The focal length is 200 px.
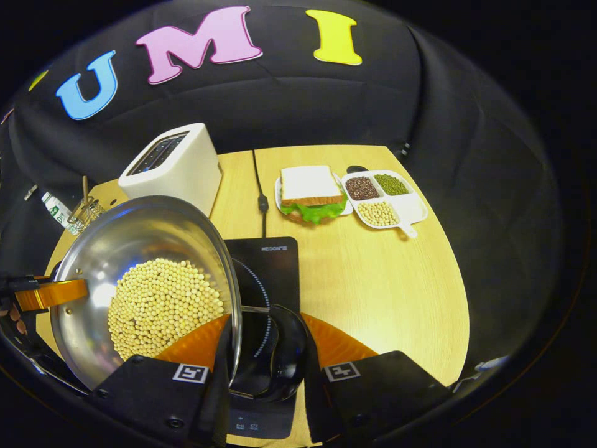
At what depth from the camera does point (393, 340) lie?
0.211 metres

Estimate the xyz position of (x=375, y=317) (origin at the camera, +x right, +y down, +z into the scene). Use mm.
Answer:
(113, 141, 238)

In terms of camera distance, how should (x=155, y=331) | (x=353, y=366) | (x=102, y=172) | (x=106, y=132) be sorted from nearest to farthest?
(x=353, y=366)
(x=155, y=331)
(x=106, y=132)
(x=102, y=172)

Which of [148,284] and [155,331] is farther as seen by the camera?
[148,284]

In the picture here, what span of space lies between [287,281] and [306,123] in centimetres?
60.4

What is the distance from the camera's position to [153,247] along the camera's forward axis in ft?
0.642

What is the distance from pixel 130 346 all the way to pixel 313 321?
20.5cm

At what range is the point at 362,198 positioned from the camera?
1.215ft

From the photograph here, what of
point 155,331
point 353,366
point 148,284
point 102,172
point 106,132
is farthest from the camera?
point 102,172

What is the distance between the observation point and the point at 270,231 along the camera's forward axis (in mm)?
346

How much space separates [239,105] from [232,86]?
0.081 m

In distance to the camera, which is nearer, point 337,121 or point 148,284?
point 148,284

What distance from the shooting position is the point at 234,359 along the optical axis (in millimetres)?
84

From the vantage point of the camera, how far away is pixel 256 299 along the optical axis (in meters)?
0.219

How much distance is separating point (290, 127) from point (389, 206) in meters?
0.470

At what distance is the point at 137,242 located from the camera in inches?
7.44

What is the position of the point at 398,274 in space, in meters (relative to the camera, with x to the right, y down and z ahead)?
(0.158, 0.086, 0.278)

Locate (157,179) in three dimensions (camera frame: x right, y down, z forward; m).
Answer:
(-0.197, -0.075, 0.231)

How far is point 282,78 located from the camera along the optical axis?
0.463 metres

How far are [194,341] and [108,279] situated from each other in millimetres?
206

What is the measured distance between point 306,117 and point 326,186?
0.419m

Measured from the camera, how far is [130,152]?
20.66 inches

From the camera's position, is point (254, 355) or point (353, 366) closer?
point (353, 366)
